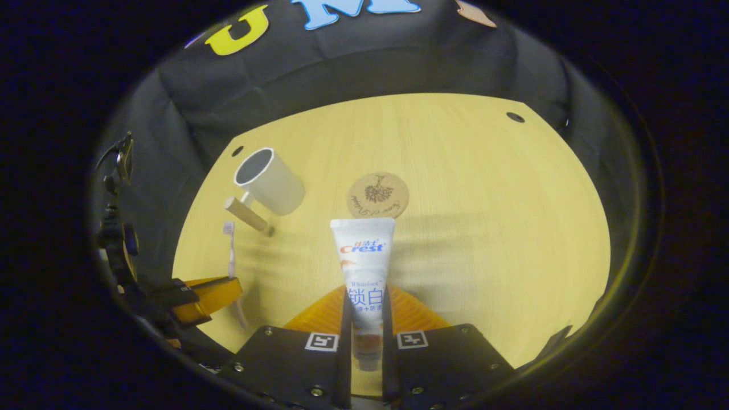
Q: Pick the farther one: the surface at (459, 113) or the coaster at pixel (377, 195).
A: The surface at (459, 113).
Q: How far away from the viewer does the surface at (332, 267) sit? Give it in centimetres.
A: Roughly 22.5 cm.
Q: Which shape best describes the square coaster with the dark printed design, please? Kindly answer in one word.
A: Round
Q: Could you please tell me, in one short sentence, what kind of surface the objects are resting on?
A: They are on a pale, wood-coloured tabletop.
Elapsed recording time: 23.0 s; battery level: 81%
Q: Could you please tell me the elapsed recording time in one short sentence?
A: The elapsed recording time is 23.0 s.
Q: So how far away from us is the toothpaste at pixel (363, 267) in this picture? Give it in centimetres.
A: Roughly 11.9 cm.
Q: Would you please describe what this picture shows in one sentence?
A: A fisheye view shows a gripper around a white Crest toothpaste tube above a light table with a white mug, a toothbrush and a coaster, with colourful letters on a dark backdrop behind.
